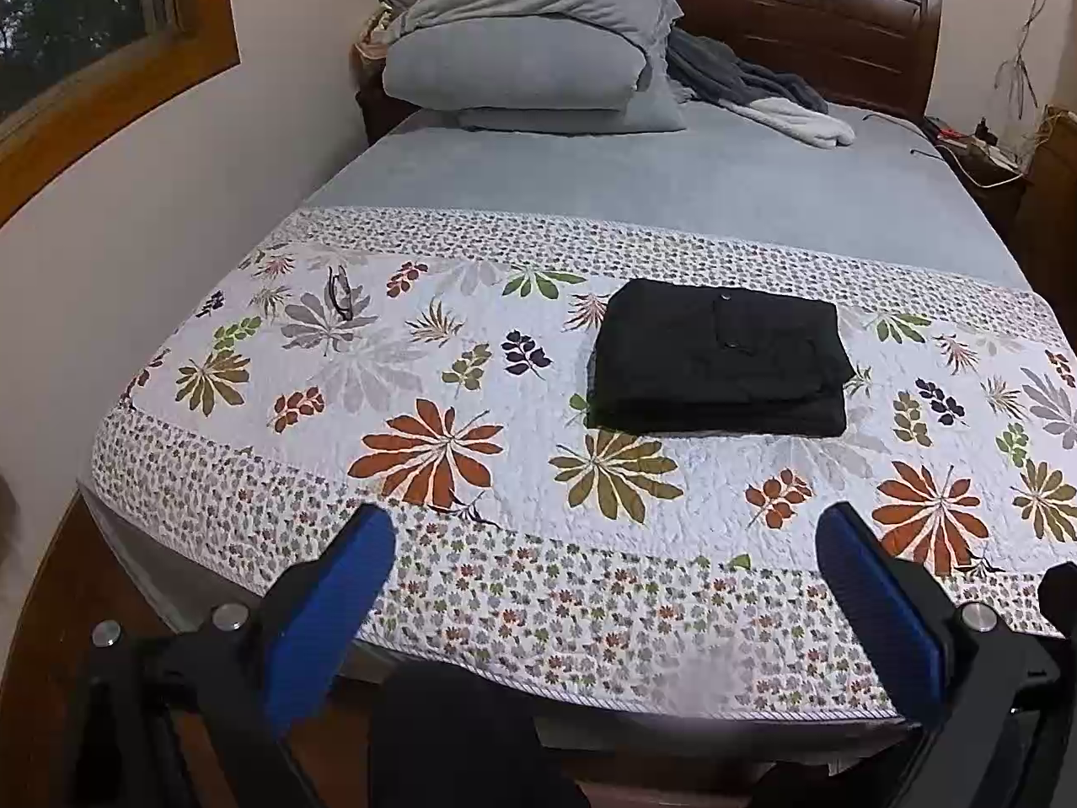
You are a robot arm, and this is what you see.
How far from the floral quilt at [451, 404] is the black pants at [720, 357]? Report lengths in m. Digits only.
0.348
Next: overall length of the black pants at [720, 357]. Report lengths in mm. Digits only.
347
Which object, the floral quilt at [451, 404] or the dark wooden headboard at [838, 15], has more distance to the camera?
dark wooden headboard
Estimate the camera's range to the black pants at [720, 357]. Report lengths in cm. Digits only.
63.9
